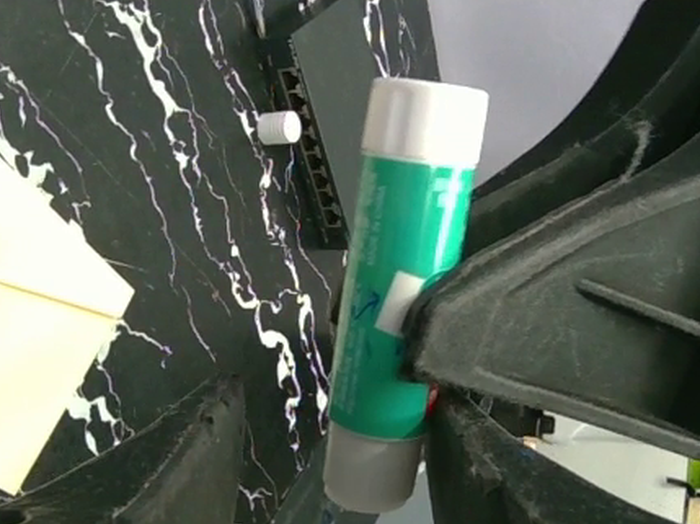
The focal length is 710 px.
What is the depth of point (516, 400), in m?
0.126
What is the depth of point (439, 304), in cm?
11.4
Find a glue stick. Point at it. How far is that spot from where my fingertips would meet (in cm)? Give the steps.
Where the fingertips would meet: pixel (330, 383), depth ≈ 14.9 cm
Glue stick: pixel (405, 227), depth ≈ 11.4 cm
Ahead = object depth − fingertip depth = 11.4 − 14.9 = -3.5 cm
Right of the fingertips ≈ 1.3 cm
Down from the fingertips ≈ -2.9 cm
Straight-line distance = √(ahead² + right² + down²) = √((-3.5)² + 1.3² + (-2.9)²) = 4.7 cm
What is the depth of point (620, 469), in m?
2.984
